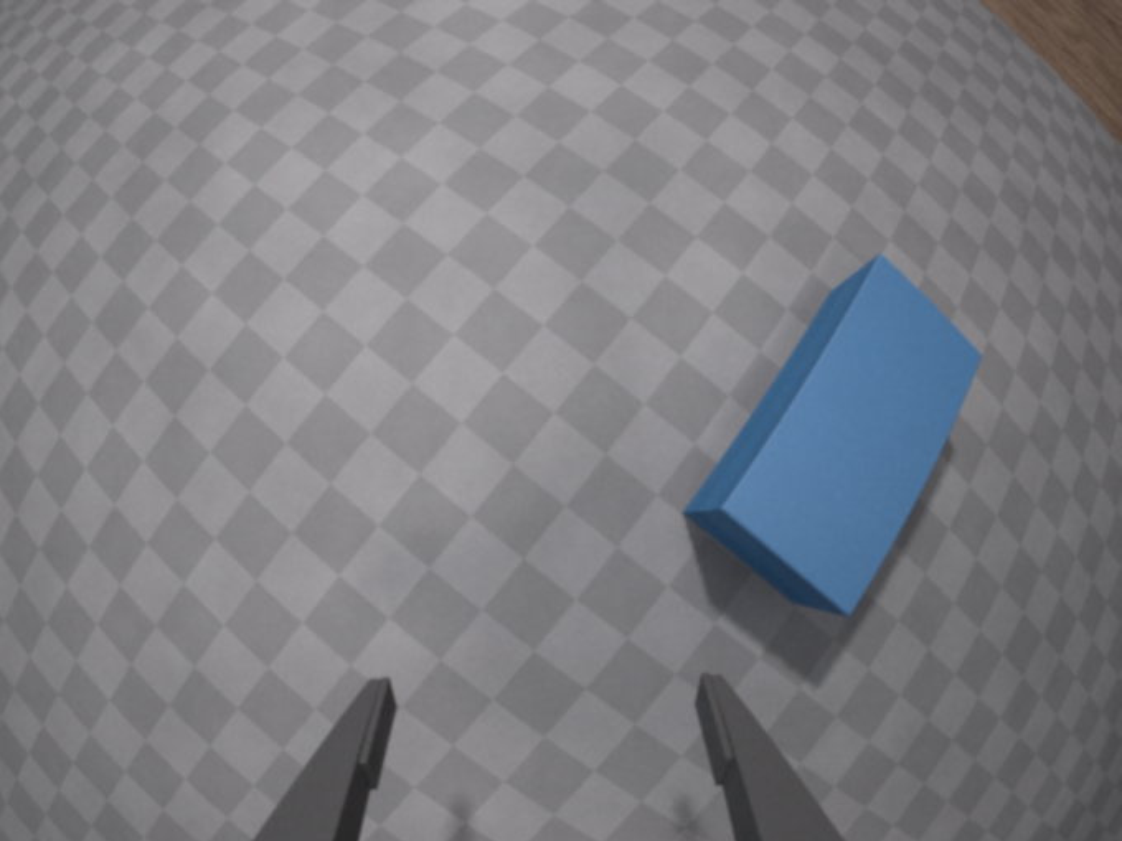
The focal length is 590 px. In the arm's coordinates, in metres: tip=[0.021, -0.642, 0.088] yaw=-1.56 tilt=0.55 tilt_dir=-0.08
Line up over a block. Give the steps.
Block: at (840, 441)
Where the gripper would land: (534, 637)
Gap right in the image ≈ 0.094 m
Gap up in the image ≈ 0.060 m
Image right, in the arm's axes = (cos(yaw), sin(yaw)) = (cos(-1.56), sin(-1.56)) = (0.011, -1.000)
Image up, in the arm's axes = (-sin(yaw), cos(yaw)) = (1.000, 0.011)
Move = gap right · image right + gap up · image up = 0.094 · (0.011, -1.000) + 0.060 · (1.000, 0.011) = (0.061, -0.093) m
New position = tip + move = (0.021, -0.642) + (0.061, -0.093) = (0.082, -0.735) m
Distance to move = √(0.061² + (-0.093)²) = 0.111 m
Lined up already (within 0.02 m)? 0.111 ≥ 0.02, so no
